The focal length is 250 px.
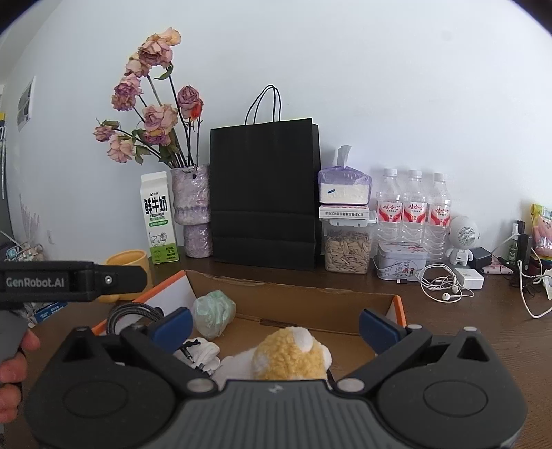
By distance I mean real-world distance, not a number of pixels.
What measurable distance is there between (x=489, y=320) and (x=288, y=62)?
71.8 centimetres

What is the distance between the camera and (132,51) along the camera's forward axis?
0.616 m

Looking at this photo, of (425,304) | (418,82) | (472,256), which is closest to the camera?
(425,304)

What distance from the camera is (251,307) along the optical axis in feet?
1.255

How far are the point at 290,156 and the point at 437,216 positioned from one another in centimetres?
35.9

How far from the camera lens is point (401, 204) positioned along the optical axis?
1.746 feet

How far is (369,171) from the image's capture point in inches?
22.28

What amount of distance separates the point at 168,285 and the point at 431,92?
696mm

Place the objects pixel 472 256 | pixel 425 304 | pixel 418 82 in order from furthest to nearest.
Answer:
1. pixel 472 256
2. pixel 418 82
3. pixel 425 304

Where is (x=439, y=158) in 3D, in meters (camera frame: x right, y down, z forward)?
(0.390, -0.218, 0.500)

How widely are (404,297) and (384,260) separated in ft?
0.308

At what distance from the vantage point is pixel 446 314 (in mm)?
359

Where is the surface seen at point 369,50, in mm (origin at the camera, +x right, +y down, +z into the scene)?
(226, -488, 459)

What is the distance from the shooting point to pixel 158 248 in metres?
0.615

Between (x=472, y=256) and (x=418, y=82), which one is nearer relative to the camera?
(x=418, y=82)

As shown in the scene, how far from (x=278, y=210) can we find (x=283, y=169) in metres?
0.089

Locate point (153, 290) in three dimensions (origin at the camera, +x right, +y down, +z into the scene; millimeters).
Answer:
(-176, 58, 333)

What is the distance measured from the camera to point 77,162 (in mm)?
862

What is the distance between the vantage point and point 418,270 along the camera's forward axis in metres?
0.479

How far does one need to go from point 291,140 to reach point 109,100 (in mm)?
793

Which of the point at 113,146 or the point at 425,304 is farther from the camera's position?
the point at 113,146

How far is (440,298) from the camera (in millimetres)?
409

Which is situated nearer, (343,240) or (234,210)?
(343,240)
